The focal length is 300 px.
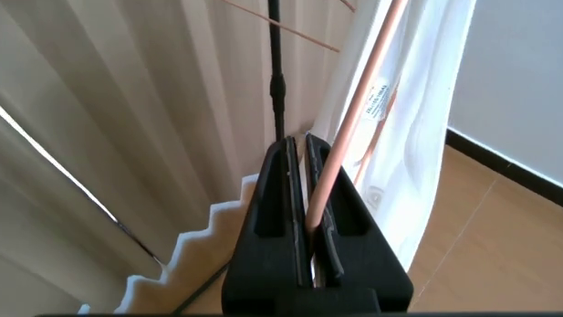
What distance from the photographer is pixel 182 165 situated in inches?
37.36

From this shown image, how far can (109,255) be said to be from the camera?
0.95 m

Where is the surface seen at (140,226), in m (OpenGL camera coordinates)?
(-0.458, -0.219, -0.952)

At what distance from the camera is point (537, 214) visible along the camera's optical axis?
47.96 inches

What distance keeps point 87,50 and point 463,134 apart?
1.48 meters

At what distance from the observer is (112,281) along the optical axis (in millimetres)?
1016

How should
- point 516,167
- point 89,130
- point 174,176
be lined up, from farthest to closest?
1. point 516,167
2. point 174,176
3. point 89,130

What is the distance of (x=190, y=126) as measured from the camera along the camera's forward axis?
0.87m

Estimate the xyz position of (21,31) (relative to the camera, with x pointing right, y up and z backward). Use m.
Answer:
(-0.416, 0.203, -0.465)

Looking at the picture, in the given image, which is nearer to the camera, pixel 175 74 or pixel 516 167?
pixel 175 74

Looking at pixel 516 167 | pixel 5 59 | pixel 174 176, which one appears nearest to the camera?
pixel 5 59

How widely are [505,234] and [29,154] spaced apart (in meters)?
1.54

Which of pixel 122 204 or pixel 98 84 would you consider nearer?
pixel 98 84

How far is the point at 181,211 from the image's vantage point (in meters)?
1.10

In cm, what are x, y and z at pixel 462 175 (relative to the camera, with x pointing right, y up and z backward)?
(81.9, -7.9, -135.5)

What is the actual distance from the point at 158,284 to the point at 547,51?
1608 mm

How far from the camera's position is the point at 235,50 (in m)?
0.81

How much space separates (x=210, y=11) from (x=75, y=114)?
37.1cm

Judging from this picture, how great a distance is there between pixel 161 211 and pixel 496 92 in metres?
1.36

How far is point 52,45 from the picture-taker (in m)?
0.51

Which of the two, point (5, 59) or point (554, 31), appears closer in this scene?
point (5, 59)

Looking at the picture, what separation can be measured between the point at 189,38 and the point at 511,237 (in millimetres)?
1345

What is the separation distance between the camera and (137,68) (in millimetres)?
645
